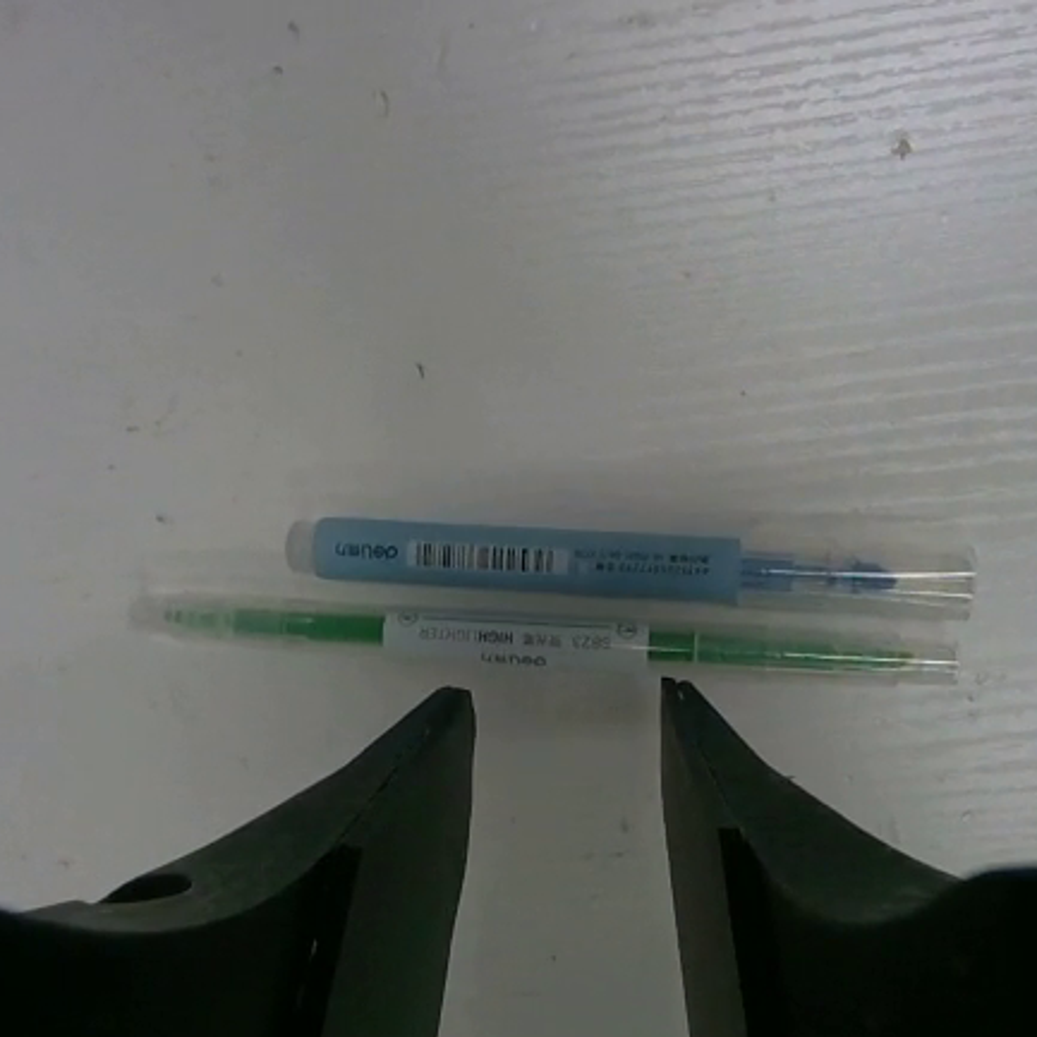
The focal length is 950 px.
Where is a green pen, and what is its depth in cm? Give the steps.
Pixel: (484, 635)
Opposite edges: (134, 618), (957, 666)
Size in the image = √((957 − 134)² + (666 − 618)²) = 824 px
True size ≈ 15.8 cm
Depth = focal length × true size / size in the image = 950 × 15.8 / 824 = 18.2 cm
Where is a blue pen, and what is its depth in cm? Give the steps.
Pixel: (480, 556)
Opposite edges: (288, 540), (974, 579)
Size in the image = √((974 − 288)² + (579 − 540)²) = 687 px
True size ≈ 12.5 cm
Depth = focal length × true size / size in the image = 950 × 12.5 / 687 = 17.3 cm
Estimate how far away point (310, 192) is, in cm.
16.3
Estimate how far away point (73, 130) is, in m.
0.166
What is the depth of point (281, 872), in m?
0.077
